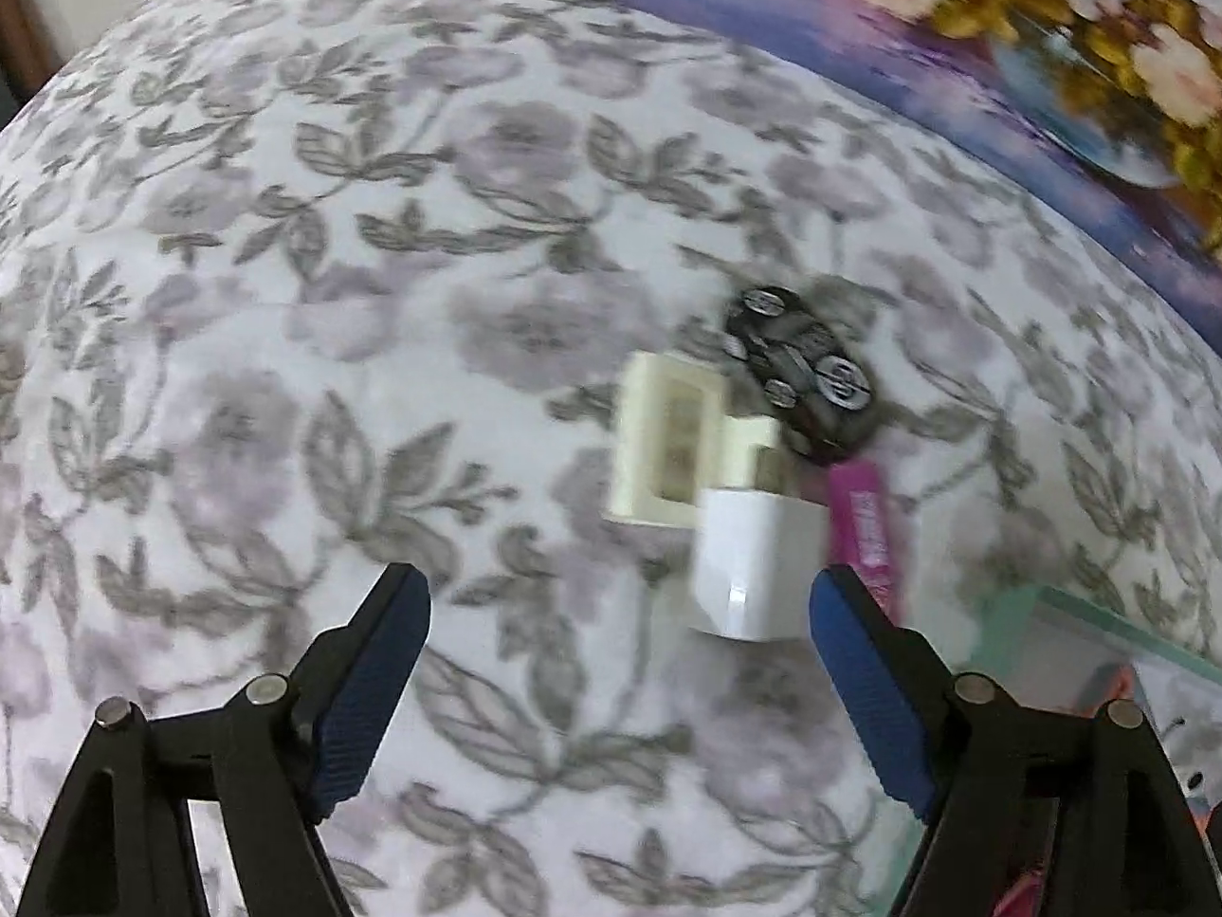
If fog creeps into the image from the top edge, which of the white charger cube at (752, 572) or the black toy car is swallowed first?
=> The black toy car
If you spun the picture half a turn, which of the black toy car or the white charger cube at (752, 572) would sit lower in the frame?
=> The black toy car
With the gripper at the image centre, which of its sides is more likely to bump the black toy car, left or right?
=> Right
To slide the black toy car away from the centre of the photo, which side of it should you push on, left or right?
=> Left
